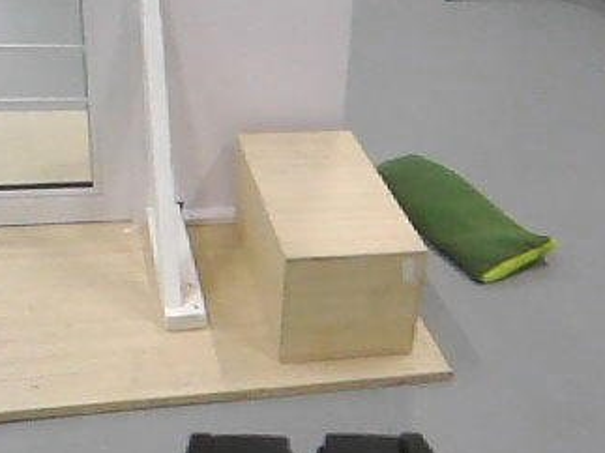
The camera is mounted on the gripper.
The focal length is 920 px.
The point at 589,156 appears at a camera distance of 8.1 ft.
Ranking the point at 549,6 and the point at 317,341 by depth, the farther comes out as the point at 549,6.
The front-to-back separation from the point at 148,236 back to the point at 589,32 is 5.2 ft.
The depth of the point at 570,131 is 8.6 ft.
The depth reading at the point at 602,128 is 8.7 ft.
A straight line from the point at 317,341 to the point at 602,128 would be 4.8 ft long.
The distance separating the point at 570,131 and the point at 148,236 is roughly 4.3 ft.
